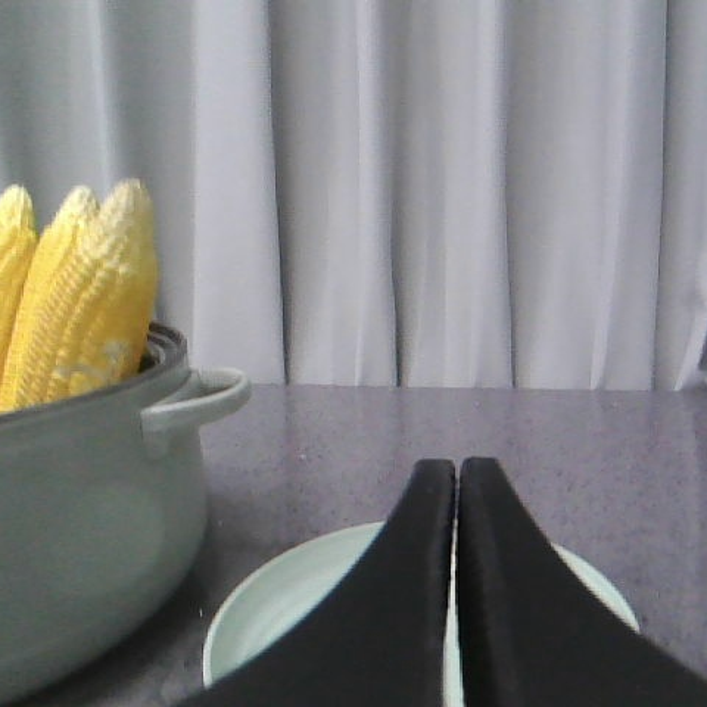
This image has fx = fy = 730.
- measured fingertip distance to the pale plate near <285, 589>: 30 centimeters
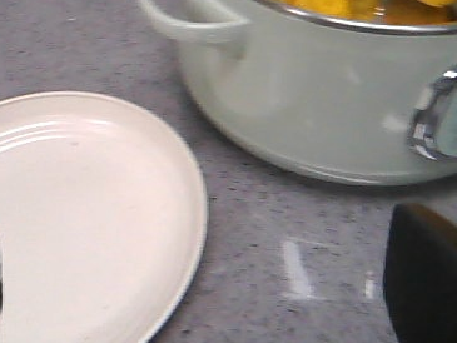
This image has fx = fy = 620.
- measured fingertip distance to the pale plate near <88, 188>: 27 centimeters
